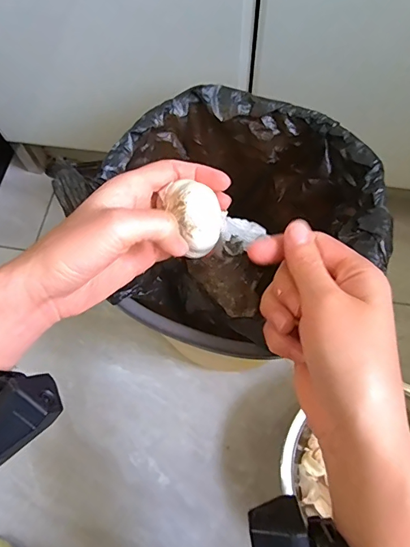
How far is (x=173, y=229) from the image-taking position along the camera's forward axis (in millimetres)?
250

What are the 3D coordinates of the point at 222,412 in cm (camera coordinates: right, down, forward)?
(2.2, 17.4, 54.3)

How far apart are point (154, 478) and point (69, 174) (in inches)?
14.67

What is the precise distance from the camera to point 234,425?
0.536 m

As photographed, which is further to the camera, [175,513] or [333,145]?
[175,513]

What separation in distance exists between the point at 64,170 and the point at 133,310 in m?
0.126

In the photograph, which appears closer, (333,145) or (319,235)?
(319,235)

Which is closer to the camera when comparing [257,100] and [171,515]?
[257,100]

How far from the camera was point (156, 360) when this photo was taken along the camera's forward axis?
56.7cm

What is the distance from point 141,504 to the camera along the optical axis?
1.675 feet

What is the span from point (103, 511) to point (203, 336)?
33.2 centimetres

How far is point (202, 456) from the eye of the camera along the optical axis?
20.70 inches

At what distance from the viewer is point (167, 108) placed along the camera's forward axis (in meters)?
0.378

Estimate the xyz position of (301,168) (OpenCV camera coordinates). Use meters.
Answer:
(0.093, -0.101, 0.409)

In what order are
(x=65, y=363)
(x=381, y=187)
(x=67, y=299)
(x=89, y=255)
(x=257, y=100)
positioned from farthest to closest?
(x=65, y=363), (x=257, y=100), (x=381, y=187), (x=67, y=299), (x=89, y=255)

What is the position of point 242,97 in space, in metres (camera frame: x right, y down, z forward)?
(0.034, -0.158, 0.379)

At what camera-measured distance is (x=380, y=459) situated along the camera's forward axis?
19.7 centimetres

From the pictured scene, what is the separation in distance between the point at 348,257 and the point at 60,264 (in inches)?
6.33

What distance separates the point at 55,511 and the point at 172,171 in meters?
0.442

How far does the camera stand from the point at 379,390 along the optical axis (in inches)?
8.00

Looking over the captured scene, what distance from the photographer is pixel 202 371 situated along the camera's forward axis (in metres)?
0.561

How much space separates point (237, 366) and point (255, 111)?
0.318 metres

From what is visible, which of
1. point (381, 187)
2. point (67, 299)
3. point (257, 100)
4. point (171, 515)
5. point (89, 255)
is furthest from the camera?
point (171, 515)
